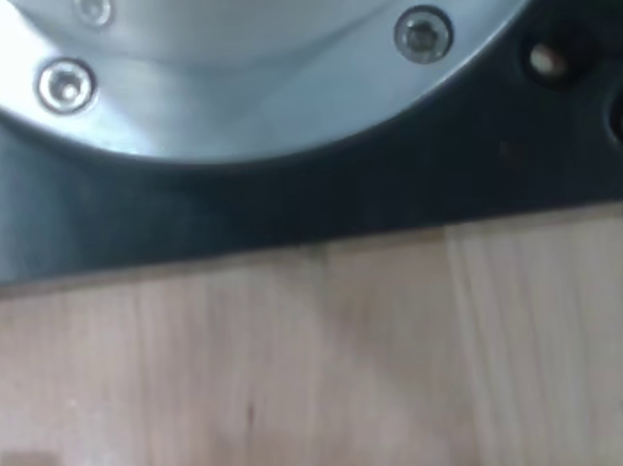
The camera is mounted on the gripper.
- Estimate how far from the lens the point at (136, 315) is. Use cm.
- The camera is 17.1 centimeters from the point at (136, 315).
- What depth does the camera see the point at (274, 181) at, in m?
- It's 0.170 meters away.
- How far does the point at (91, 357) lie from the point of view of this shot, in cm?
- Roughly 17.0 centimeters from the viewpoint.
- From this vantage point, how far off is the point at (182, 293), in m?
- Estimated at 0.172 meters.
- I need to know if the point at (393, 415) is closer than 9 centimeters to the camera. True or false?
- false
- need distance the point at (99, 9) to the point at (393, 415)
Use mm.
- Approximately 76 millimeters.
